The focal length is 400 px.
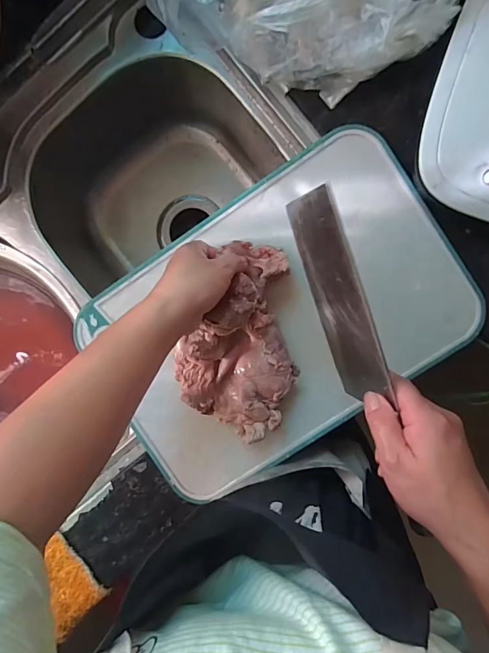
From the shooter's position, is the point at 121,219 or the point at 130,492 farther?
the point at 121,219

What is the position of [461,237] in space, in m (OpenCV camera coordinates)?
(0.240, -0.099, 0.450)

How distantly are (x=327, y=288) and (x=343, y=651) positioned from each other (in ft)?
0.80

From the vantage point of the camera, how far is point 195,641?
0.666 ft

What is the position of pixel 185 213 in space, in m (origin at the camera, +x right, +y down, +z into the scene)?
(-0.094, -0.179, 0.642)

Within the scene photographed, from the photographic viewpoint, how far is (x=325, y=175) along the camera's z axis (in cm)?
43.9

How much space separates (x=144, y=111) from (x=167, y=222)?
0.16 meters

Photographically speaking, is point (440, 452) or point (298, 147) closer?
point (440, 452)

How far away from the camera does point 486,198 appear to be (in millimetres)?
405

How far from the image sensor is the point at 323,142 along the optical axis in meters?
0.44

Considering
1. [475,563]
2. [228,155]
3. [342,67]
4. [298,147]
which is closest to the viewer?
[475,563]

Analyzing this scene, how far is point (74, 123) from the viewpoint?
556 mm

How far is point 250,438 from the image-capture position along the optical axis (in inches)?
17.07

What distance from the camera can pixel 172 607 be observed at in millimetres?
262

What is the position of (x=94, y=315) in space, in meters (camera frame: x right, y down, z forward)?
(-0.173, -0.012, 0.462)

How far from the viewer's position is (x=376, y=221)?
44.1 centimetres

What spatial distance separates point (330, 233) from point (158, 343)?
16.2 centimetres

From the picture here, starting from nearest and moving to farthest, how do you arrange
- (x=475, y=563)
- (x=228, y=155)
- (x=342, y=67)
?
1. (x=475, y=563)
2. (x=342, y=67)
3. (x=228, y=155)

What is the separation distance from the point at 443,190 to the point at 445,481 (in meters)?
0.28

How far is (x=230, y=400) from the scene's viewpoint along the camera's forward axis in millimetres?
446

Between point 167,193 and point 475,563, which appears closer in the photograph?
point 475,563

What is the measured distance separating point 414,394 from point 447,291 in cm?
19.1

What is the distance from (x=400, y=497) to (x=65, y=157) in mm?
581
